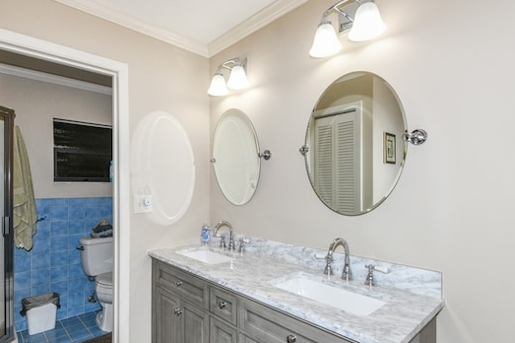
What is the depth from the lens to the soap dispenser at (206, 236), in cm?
237.5
